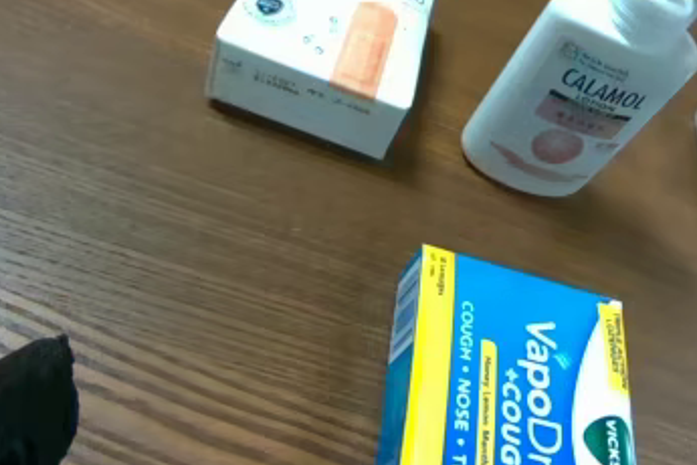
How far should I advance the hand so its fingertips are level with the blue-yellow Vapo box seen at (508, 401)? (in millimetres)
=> 76
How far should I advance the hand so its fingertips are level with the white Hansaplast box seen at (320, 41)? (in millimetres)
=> 183
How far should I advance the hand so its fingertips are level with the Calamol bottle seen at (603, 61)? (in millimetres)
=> 156
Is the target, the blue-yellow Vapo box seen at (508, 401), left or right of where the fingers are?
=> right
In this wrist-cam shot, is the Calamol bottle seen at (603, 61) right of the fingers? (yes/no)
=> yes
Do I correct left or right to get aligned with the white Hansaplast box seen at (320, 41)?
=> left
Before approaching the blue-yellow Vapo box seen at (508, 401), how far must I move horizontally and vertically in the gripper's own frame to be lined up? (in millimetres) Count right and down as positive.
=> 36, 89
